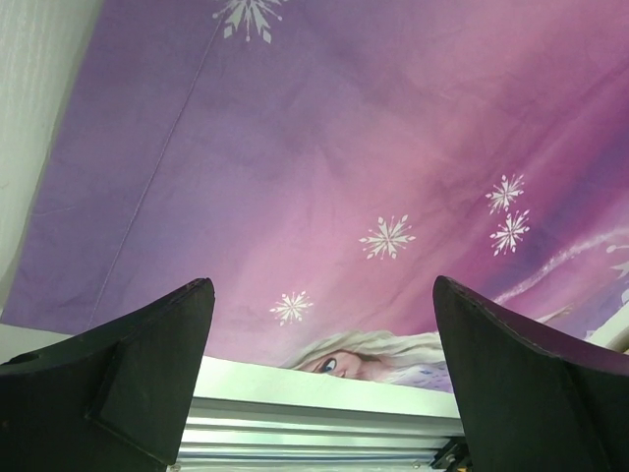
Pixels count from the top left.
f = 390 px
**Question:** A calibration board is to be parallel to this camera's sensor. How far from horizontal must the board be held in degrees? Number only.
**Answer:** 38

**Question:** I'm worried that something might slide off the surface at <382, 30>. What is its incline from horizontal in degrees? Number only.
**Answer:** 0

